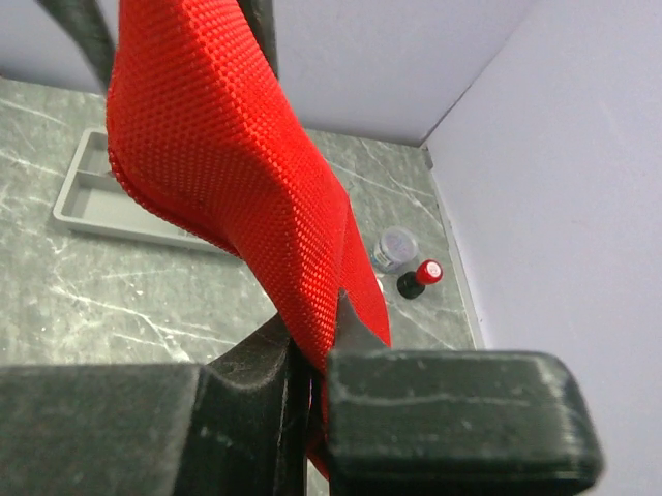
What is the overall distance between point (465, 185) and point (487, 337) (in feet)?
0.881

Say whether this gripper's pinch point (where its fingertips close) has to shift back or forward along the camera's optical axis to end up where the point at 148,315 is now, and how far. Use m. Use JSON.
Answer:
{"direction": "forward", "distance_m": 0.340}

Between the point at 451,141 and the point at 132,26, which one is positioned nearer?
the point at 132,26

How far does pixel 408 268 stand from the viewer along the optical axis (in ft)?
2.204

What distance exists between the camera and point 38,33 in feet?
1.771

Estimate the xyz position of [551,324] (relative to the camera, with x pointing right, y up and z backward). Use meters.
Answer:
(0.297, -0.111, -0.563)

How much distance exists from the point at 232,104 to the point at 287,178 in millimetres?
17

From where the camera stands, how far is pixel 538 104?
59.3cm

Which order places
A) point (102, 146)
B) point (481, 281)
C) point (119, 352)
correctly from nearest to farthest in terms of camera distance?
point (119, 352) → point (102, 146) → point (481, 281)

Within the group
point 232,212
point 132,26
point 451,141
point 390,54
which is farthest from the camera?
point 451,141

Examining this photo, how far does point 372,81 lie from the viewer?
26.90 inches

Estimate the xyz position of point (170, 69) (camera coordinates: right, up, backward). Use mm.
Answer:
(-27, 28, -64)

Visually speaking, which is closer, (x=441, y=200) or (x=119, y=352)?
(x=119, y=352)

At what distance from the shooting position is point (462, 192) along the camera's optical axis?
742 mm

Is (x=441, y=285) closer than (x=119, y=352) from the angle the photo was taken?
No

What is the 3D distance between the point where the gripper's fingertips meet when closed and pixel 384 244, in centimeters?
47.1

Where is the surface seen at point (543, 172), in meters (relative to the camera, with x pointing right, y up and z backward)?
(0.296, 0.106, -0.584)

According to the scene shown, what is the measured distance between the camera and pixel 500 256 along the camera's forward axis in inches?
25.77

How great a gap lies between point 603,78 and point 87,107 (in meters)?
0.701

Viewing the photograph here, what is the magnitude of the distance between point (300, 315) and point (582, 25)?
2.064ft

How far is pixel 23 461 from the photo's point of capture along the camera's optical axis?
0.095ft

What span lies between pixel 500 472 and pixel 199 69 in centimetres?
6.6

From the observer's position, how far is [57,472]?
2.8 cm

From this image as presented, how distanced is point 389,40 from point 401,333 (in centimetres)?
44.4

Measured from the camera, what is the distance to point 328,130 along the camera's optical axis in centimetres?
77.4

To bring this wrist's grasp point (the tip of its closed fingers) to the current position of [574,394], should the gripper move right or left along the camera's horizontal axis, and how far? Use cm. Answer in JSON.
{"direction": "right", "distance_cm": 2.3}

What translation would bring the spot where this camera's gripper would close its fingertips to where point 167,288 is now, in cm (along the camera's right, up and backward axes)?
(-21.4, -3.8, -36.3)
